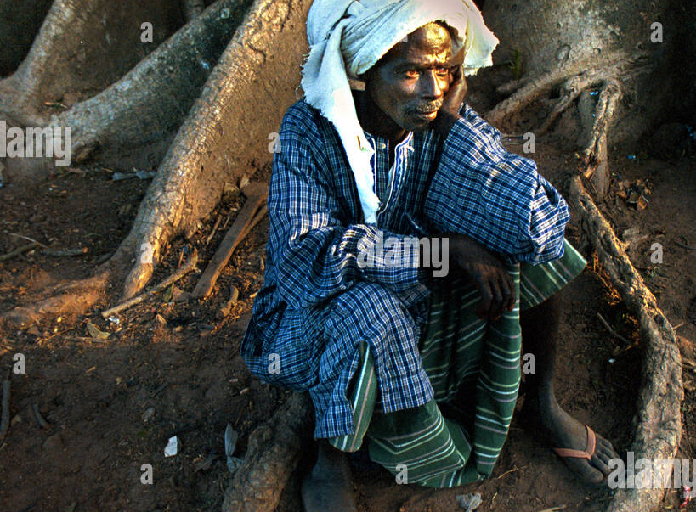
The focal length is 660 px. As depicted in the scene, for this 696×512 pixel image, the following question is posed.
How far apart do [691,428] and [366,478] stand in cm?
145

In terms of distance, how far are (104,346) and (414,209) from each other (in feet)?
5.90

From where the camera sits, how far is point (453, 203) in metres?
2.47

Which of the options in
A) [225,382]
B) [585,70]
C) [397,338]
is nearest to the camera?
[397,338]

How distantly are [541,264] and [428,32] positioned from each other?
35.7 inches

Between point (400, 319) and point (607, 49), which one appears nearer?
point (400, 319)

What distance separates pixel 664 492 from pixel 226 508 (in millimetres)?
1758

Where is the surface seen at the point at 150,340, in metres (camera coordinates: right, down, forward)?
(-1.00, 0.43, 3.45)

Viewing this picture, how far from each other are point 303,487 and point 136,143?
120 inches

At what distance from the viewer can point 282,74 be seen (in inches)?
175

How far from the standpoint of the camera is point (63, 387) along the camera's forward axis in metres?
3.20

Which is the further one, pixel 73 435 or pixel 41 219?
pixel 41 219

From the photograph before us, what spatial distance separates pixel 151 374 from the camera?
10.7 ft

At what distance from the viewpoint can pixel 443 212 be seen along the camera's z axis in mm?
2500

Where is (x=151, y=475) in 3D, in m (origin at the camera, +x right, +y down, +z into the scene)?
(-0.82, 0.93, 2.82)

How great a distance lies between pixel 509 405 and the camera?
2478mm

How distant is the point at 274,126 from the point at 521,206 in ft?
8.53

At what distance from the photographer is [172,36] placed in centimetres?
496

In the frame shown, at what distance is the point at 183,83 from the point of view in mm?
4701

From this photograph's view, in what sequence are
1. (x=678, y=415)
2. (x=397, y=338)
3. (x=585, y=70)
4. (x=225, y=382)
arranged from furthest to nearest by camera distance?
1. (x=585, y=70)
2. (x=225, y=382)
3. (x=678, y=415)
4. (x=397, y=338)

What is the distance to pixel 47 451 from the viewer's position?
291 centimetres

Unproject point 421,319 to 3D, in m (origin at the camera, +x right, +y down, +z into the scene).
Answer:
(0.28, 0.24, 2.45)

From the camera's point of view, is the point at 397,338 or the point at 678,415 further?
the point at 678,415
